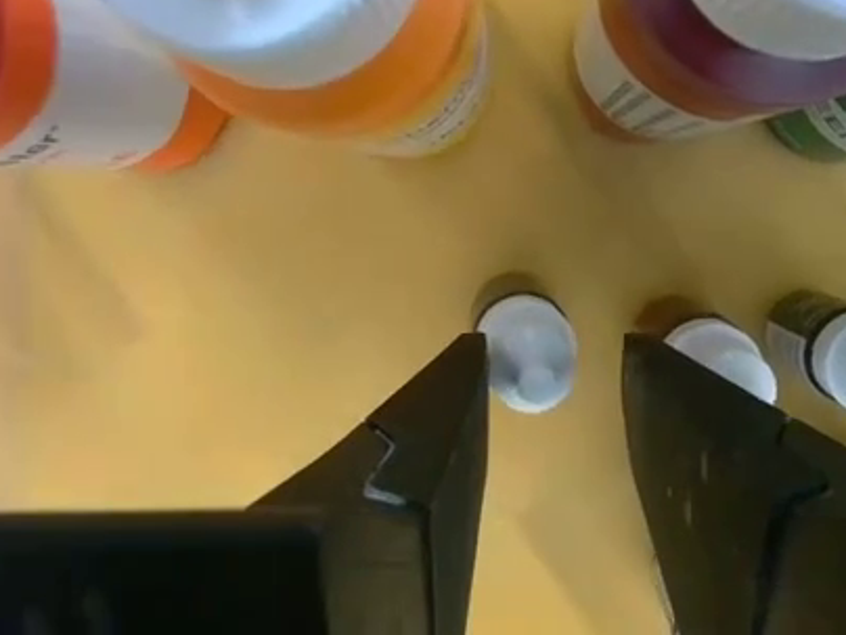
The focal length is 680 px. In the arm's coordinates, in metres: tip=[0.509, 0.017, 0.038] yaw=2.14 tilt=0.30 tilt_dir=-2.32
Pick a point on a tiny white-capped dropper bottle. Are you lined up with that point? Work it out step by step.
Tiny white-capped dropper bottle: at (524, 342)
Where the gripper would land: (567, 356)
Offset right in the image: about -0.008 m
Offset up in the image: about 0.003 m
Image right, in the arm's axes = (cos(yaw), sin(yaw)) = (cos(2.14), sin(2.14)) = (-0.539, 0.842)
Image up, in the arm's axes = (-sin(yaw), cos(yaw)) = (-0.842, -0.539)
Move = offset right * image right + offset up * image up = -0.008 * (-0.539, 0.842) + 0.003 * (-0.842, -0.539) = (0.002, -0.008) m
Goal = tip + move = (0.509, 0.017) + (0.002, -0.008) = (0.511, 0.009) m
Length of the move = sqrt(0.002^2 + (-0.008)^2) = 0.008 m
Lined up (within 0.02 m)? 0.008 < 0.02, so yes
